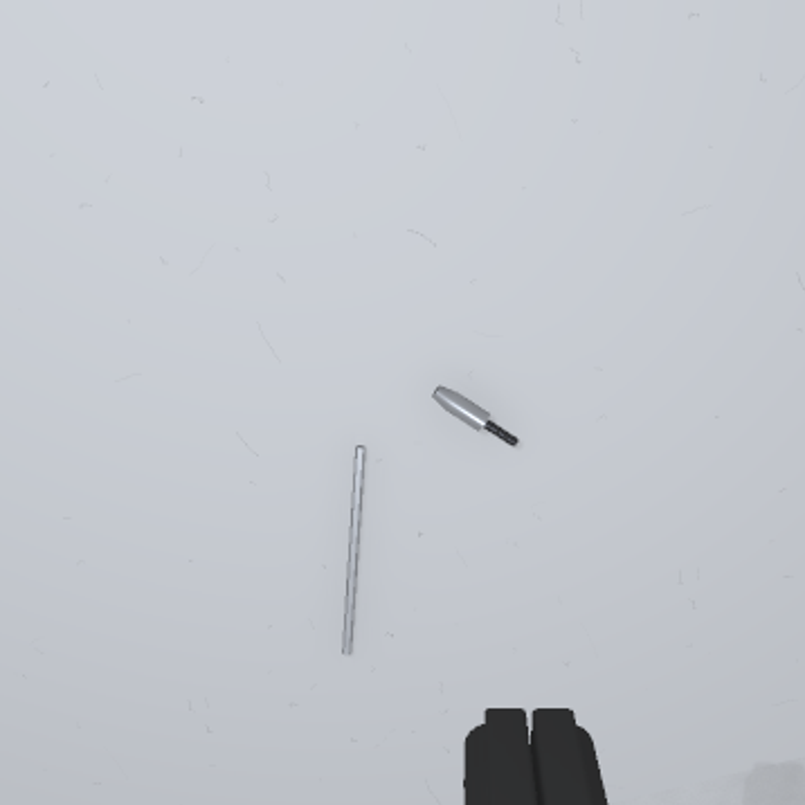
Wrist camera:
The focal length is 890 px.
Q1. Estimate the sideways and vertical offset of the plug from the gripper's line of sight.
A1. Left by 6 mm, up by 4 mm.

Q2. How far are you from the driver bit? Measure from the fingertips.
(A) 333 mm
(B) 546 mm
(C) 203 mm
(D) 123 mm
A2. C

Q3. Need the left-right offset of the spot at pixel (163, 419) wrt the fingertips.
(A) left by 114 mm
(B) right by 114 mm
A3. A

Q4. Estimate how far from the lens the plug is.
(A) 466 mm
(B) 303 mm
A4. B

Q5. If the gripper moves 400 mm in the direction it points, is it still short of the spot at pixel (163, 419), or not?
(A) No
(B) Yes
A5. A

